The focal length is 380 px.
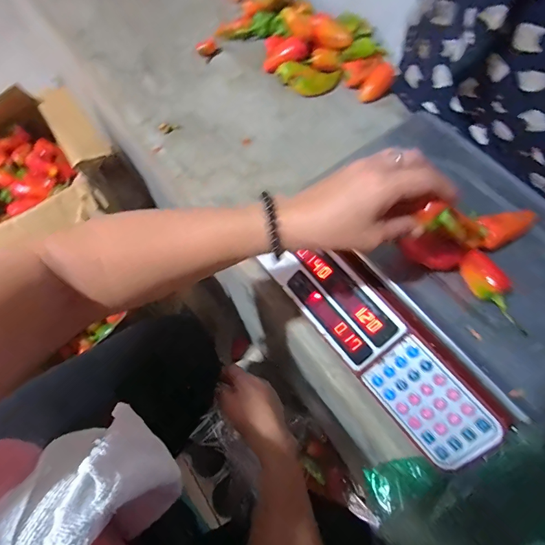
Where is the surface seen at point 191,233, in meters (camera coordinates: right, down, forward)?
(-0.065, -0.031, 0.302)

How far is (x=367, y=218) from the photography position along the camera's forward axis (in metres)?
0.289

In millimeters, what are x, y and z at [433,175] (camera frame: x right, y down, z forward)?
(122, -73, 284)

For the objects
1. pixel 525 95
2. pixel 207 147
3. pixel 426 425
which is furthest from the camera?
pixel 207 147

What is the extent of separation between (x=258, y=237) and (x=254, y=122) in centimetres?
43.7

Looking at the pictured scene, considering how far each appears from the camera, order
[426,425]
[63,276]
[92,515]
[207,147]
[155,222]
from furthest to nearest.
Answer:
[207,147], [426,425], [155,222], [63,276], [92,515]

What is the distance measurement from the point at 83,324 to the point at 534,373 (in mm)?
423

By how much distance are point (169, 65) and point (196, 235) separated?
562 millimetres

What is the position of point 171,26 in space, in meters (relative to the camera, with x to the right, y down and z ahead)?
(-0.209, -0.508, 0.775)

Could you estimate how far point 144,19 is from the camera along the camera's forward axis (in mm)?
794

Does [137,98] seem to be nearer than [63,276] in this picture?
No

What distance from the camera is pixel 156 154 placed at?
0.642 metres

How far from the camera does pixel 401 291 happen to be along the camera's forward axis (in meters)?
0.421

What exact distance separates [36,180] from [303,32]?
2.071ft

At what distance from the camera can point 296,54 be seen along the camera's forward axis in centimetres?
68.9

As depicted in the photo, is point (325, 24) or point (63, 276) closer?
point (63, 276)

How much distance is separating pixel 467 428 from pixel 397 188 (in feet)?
0.900

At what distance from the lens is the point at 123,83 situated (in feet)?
2.245

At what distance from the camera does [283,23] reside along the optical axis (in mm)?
699

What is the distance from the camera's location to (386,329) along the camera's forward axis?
431 mm

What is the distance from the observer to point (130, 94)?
2.223ft

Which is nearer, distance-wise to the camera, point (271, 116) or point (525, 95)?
point (525, 95)

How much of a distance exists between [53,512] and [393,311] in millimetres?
353
